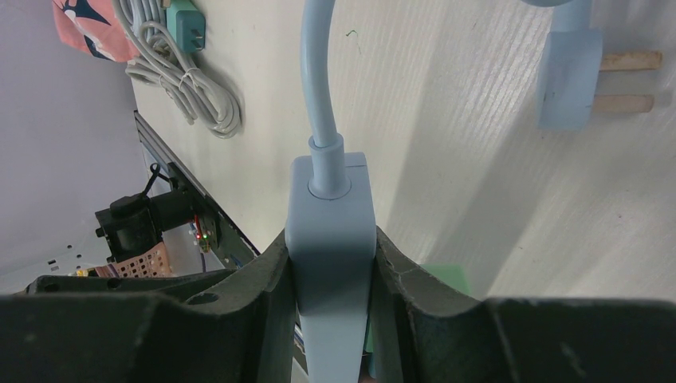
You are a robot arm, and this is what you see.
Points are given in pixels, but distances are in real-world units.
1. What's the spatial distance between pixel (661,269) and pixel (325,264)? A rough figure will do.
6 inches.
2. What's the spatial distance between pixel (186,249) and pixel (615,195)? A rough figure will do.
32 inches.
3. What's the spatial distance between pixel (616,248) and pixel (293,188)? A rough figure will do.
6 inches.
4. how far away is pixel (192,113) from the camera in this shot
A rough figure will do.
17 inches.
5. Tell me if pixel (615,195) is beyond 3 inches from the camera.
Yes.
